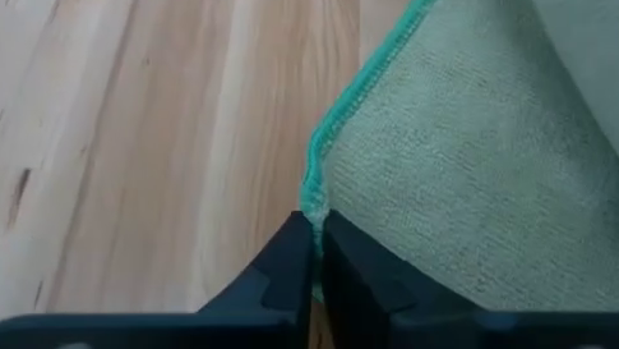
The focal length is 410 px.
What margin of depth does the point at x=518, y=79 have over the point at x=149, y=200? -> Approx. 3.0 centimeters
The point at x=512, y=279 is how far from the point at x=88, y=49? -> Approx. 12.7 centimeters
Estimate depth: the point at x=152, y=118. -> Approx. 10.4 centimeters
What depth does the camera see the point at x=22, y=278 at? -> Approx. 8.7 centimeters
Estimate the camera's range to the point at x=548, y=301. -> Approx. 10.8 centimeters
If you measured straight from the point at x=22, y=278 to the point at x=548, y=301 with a ruler, what would you get? -> Approx. 12.5 centimeters
Does the point at x=88, y=49 fall at a range of less than 4 centimeters from the camera? (Y/N) -> N
